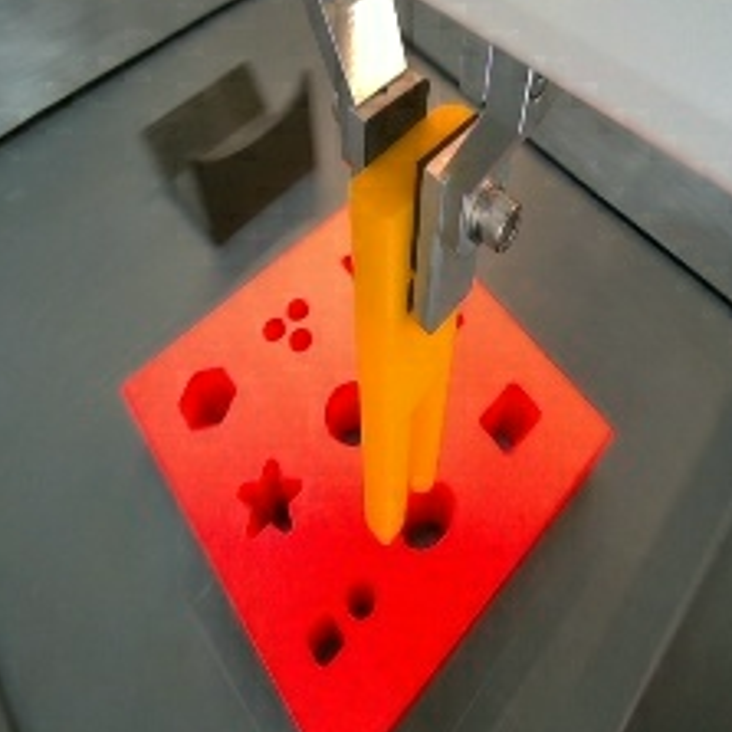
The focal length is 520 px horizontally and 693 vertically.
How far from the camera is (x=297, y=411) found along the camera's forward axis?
0.333m

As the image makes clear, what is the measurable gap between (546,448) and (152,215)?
1.229ft

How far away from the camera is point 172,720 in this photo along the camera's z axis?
11.99 inches

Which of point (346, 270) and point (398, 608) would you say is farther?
point (346, 270)

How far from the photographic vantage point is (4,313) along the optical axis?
0.430m

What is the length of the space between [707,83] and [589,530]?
32.8 centimetres

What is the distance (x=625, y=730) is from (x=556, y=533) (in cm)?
9.5

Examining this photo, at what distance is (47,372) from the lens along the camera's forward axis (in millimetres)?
406

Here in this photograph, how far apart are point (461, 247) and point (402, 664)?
20.6 centimetres

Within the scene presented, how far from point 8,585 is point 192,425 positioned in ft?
0.470

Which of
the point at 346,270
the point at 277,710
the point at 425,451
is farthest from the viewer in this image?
the point at 346,270

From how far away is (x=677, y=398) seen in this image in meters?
0.392

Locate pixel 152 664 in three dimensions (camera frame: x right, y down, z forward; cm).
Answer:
(-13.2, 13.9, 31.7)

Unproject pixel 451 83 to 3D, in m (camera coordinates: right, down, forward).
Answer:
(0.092, -0.228, 0.552)

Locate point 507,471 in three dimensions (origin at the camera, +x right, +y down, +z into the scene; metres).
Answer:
(0.088, 0.049, 0.316)

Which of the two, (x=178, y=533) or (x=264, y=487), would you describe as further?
(x=178, y=533)

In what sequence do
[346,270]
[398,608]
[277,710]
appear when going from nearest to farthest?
[398,608], [277,710], [346,270]

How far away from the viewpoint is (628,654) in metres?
0.316

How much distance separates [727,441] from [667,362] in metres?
0.060

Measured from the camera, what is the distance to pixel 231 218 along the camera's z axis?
17.88 inches

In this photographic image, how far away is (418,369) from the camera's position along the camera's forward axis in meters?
0.170

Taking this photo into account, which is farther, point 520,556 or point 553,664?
point 553,664

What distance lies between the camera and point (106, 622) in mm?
328
